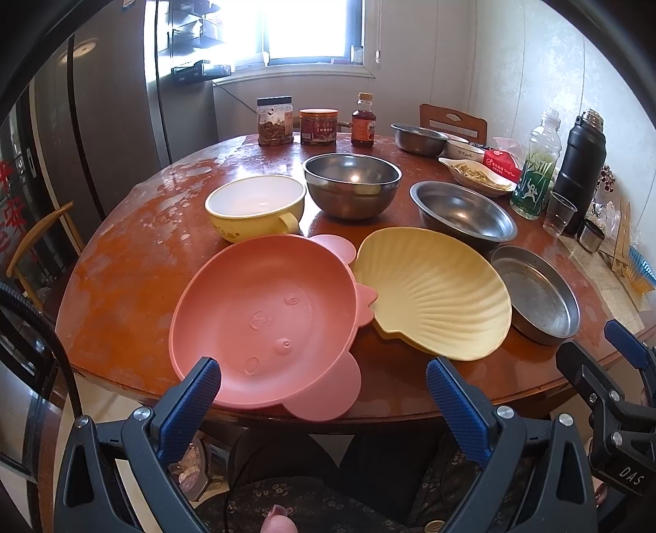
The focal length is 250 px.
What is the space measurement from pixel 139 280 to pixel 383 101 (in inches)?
59.62

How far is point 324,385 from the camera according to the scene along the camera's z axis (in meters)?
0.13

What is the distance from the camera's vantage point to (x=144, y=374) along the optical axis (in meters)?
0.15

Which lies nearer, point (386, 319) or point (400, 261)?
point (386, 319)

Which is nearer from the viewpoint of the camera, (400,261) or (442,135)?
(400,261)

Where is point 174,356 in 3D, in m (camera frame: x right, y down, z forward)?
(-0.098, 0.045, 0.138)

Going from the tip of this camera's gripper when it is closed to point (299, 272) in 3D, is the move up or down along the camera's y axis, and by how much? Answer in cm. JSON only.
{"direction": "up", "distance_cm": 4.7}

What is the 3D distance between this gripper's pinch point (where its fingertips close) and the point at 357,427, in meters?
0.06

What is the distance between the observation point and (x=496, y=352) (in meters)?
0.17

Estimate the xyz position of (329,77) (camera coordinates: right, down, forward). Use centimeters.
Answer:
(1.8, -116.8, 104.8)

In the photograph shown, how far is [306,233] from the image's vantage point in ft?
0.93

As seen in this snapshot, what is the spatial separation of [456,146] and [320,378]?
628 millimetres

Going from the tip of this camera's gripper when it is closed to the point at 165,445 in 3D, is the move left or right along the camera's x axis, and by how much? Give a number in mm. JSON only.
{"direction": "left", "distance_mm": 51}

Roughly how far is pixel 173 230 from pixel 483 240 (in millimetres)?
375

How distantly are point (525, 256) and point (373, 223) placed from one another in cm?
20.8

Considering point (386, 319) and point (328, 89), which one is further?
point (328, 89)

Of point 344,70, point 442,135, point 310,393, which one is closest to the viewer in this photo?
point 310,393

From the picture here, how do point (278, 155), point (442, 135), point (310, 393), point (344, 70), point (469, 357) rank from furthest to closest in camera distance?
point (344, 70), point (442, 135), point (278, 155), point (469, 357), point (310, 393)

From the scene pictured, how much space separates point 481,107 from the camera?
3.209 ft

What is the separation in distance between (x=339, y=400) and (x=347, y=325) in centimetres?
5.2

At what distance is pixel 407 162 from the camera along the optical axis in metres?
0.51

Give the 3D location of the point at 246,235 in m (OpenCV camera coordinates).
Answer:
(-0.078, -0.050, 0.234)

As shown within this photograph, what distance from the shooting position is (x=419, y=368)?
0.552 feet

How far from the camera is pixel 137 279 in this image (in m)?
0.23

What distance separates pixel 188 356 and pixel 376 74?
1572 mm

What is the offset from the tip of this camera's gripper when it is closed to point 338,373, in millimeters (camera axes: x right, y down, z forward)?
(7, 13, 4)

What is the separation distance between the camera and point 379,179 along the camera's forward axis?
30.6cm
